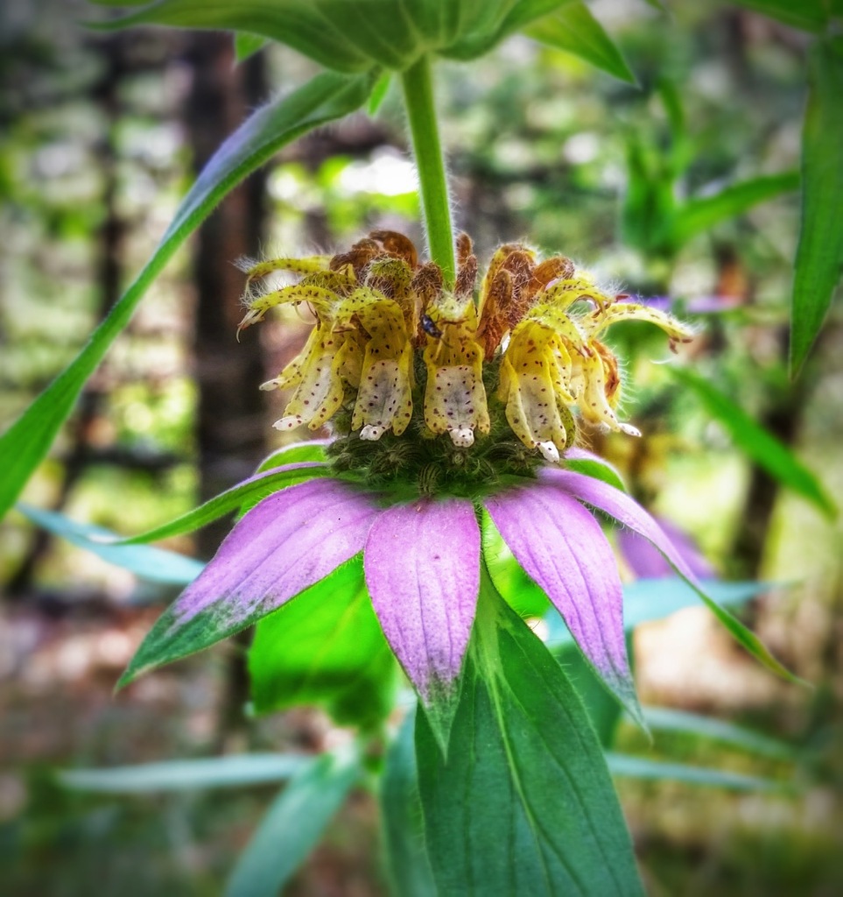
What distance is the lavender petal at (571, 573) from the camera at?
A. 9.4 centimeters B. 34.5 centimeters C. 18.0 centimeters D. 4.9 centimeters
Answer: A.
